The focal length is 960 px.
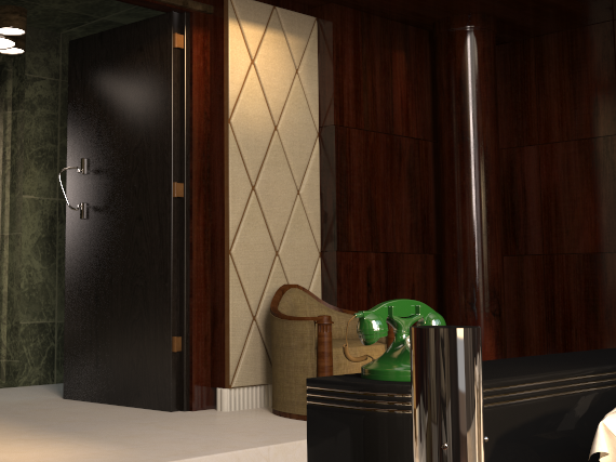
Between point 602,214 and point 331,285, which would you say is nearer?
point 331,285

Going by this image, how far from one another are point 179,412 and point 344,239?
1.15 m

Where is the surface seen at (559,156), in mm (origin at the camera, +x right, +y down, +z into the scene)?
(1363, -410, 5333)

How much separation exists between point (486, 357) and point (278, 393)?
128 cm

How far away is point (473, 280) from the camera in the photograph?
4886 millimetres

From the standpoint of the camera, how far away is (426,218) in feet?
16.9

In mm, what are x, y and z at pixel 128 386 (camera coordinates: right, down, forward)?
(-819, 707, 4352)

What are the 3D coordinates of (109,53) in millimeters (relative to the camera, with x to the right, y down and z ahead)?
(-957, -856, 4537)

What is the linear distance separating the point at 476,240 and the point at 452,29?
1092 millimetres

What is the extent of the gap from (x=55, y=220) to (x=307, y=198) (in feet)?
5.41

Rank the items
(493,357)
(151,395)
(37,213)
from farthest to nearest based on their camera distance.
(37,213) > (493,357) > (151,395)

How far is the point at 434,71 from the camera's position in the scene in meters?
5.28

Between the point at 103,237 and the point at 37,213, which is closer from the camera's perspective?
the point at 103,237

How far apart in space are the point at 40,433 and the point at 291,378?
3.40 ft

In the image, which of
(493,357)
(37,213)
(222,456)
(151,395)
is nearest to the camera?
(222,456)

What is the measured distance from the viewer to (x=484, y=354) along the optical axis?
16.0 feet

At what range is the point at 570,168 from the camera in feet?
17.4

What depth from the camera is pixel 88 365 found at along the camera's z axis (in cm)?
453

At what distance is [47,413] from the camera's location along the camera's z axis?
410 centimetres

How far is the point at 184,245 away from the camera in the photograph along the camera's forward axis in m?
4.24

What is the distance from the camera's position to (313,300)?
4427 millimetres

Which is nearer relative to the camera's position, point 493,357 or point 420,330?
point 420,330

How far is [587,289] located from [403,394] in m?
3.90
